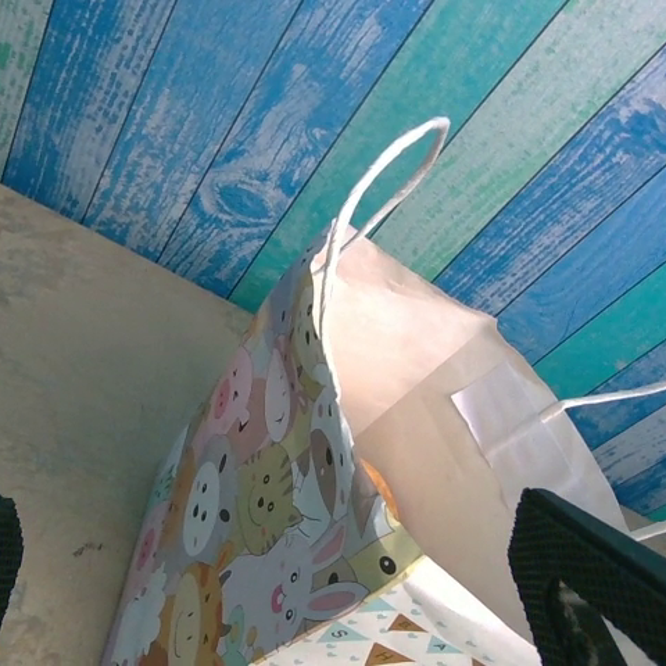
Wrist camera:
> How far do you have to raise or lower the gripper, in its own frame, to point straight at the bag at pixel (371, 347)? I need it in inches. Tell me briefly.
Move 3.6 inches down.
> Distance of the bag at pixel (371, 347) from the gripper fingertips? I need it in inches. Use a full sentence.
The bag at pixel (371, 347) is located 10.2 inches from the end effector's fingertips.
